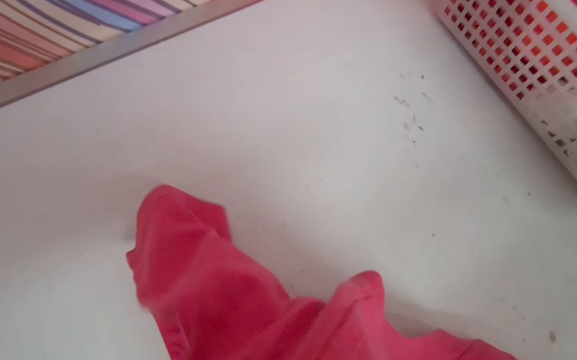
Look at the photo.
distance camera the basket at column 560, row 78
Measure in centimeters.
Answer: about 31.1 centimeters
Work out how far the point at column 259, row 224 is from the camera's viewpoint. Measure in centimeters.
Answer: about 27.6 centimeters
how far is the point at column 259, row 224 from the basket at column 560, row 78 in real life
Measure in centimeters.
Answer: about 27.4 centimeters
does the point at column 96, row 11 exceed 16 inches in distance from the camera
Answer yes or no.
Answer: no
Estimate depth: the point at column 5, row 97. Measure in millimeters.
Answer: about 285 millimeters
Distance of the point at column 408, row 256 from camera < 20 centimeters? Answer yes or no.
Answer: no
